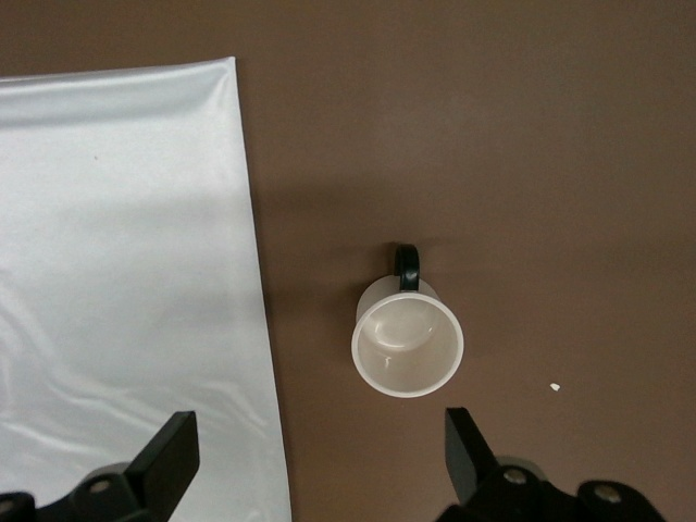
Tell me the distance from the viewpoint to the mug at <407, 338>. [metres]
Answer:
The depth is 0.44 m.
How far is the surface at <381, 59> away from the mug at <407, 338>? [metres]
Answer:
Approximately 0.28 m.
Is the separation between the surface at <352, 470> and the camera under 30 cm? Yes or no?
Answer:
no
